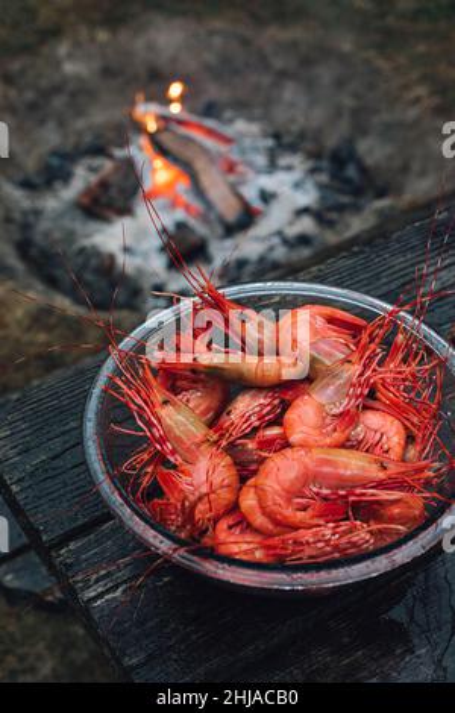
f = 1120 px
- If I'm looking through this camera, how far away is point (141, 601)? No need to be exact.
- 1.4 meters
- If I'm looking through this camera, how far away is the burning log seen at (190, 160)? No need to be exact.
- 2.3 meters
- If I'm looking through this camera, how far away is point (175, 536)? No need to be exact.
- 1.3 meters
